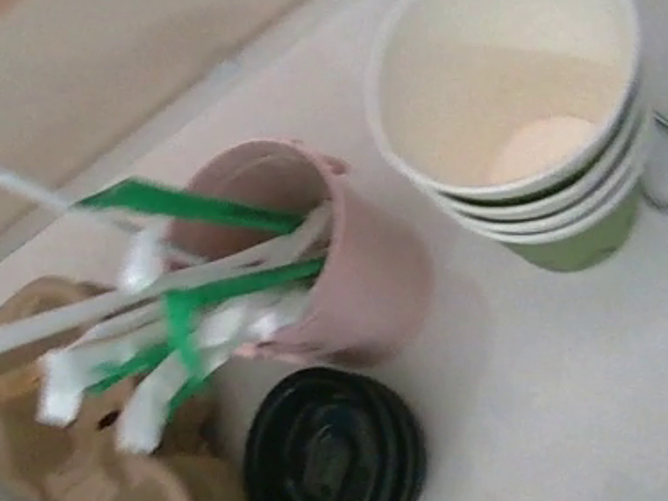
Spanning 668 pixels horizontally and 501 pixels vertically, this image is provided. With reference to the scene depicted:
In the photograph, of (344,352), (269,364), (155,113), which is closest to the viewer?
(344,352)

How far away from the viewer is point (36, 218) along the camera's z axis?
57.9 cm

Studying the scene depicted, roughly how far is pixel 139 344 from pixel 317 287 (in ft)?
0.28

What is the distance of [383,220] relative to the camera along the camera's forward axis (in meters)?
0.35

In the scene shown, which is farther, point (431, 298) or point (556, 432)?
point (431, 298)

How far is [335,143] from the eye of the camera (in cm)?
44.7

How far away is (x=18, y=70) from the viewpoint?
1.579 feet

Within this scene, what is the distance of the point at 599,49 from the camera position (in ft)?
0.82

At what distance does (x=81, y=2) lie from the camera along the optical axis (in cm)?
45.7

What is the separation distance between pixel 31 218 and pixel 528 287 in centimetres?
41.3

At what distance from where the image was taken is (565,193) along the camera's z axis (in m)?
0.24

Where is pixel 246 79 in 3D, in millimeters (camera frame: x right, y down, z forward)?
(-60, -118, 503)

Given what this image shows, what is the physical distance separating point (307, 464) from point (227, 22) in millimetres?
313

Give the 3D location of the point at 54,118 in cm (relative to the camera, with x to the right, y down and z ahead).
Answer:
(-20.3, -9.5, 52.5)

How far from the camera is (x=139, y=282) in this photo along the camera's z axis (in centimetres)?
23.0

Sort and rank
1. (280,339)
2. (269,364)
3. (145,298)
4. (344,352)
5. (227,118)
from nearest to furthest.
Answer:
(145,298) → (280,339) → (344,352) → (269,364) → (227,118)

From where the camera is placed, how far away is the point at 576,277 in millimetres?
355

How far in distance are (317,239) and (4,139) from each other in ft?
1.04

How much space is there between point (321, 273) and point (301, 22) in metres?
0.27

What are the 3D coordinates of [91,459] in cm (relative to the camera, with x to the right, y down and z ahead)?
(-12.5, 10.8, 35.8)

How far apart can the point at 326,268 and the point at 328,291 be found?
0.01 m

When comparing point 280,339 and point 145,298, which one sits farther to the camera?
point 280,339

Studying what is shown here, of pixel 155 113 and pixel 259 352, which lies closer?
pixel 259 352
